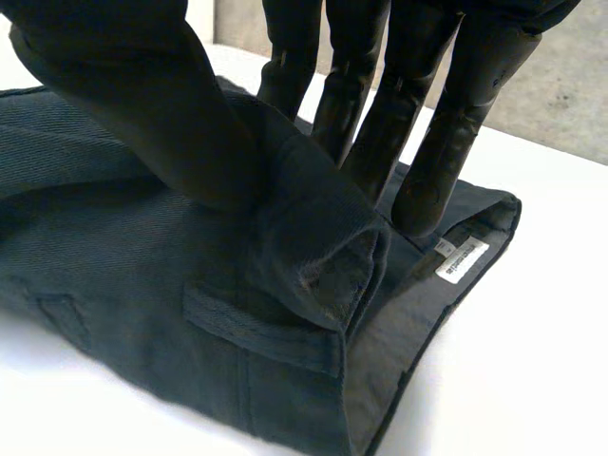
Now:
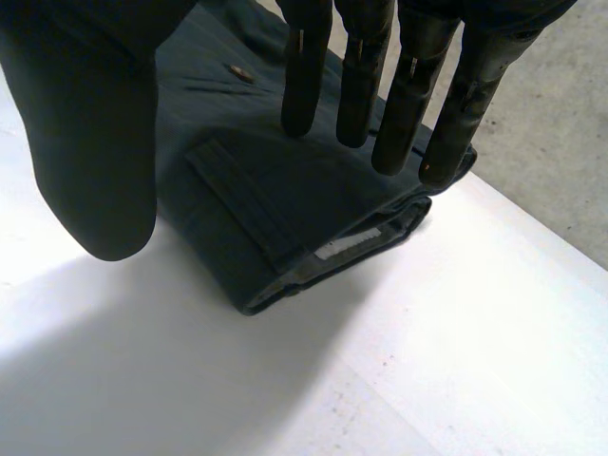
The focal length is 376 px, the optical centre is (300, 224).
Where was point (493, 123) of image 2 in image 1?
[565, 97]
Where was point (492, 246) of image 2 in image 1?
[594, 227]
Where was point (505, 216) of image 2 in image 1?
[605, 187]
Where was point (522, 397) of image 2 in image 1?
out of view
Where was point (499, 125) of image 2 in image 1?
[572, 98]
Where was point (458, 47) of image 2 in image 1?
hidden
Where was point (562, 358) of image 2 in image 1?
out of view
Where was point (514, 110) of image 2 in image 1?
[584, 80]
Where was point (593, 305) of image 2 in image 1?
out of view
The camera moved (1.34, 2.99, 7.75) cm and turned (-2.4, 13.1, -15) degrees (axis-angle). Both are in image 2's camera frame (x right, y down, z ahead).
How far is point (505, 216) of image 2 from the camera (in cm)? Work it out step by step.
In image 1: (605, 187)
Lens distortion: small
With the camera's turn undone = (605, 187) rotated by (2.4, -13.1, 15) degrees = (485, 237)
Parallax in y = 237 - 216 = 21 px
Pixels from centre = 237 - 224 = 13 px
Depth = (focal length * move down - pixels from centre * move ahead) / parallax = (376 * 2.99 - 13 * 7.75) / 21 = (1124.24 - 100.75) / 21 = 1023.49 / 21 = 48.7 cm
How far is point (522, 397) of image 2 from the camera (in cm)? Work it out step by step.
In image 1: out of view, so can't triangulate
Depth: about 19.4 cm
